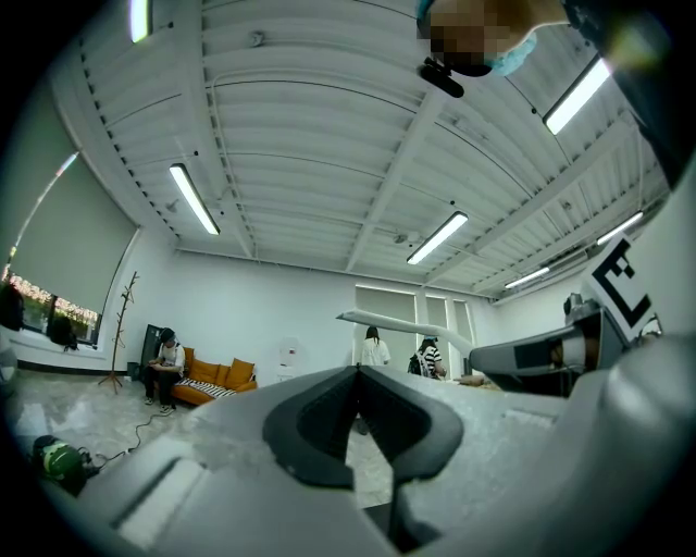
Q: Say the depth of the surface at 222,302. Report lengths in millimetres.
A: 2358 mm
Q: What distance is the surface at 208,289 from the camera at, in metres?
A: 2.350 m
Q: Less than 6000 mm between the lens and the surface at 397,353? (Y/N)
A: Y
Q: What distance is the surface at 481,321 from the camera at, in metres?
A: 3.582 m
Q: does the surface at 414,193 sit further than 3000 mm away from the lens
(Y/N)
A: N
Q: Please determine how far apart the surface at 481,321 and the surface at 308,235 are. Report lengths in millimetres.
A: 4615 mm
